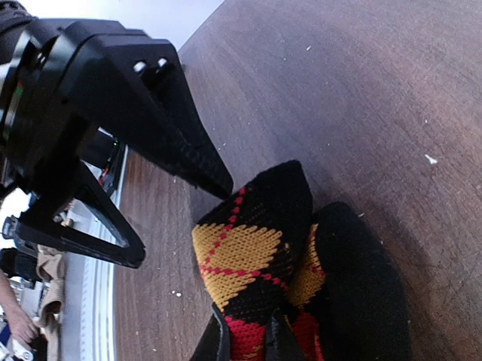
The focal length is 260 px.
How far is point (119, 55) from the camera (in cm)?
6.6
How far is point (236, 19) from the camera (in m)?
0.294
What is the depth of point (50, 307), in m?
0.373
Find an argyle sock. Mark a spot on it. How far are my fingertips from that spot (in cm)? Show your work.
Where the fingertips would meet: pixel (248, 315), depth ≈ 9.2 cm
Argyle sock: pixel (250, 242), depth ≈ 8.1 cm
Forward = object depth - fingertip depth = 8.1 - 9.2 = -1.1 cm
Right of the fingertips ≈ 0.0 cm
Down from the fingertips ≈ -3.4 cm
Total distance = √(forward² + right² + down²) = √((-1.1)² + 0.0² + (-3.4)²) = 3.6 cm
